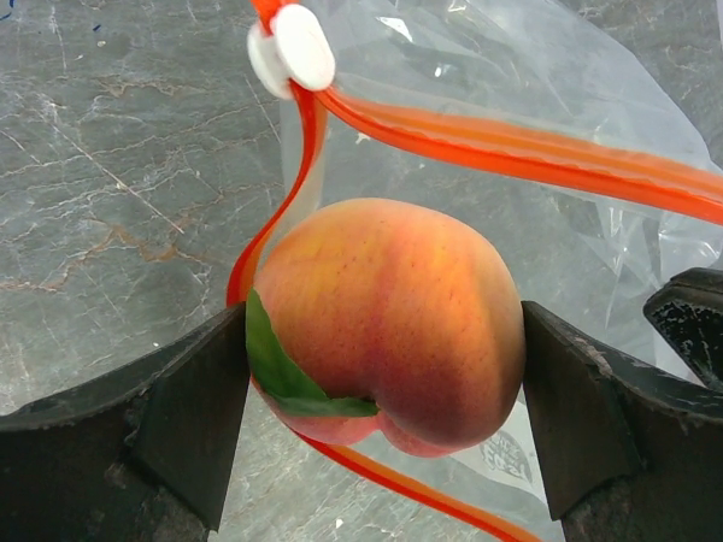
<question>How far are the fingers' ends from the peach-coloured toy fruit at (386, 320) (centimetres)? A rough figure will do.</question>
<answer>4</answer>
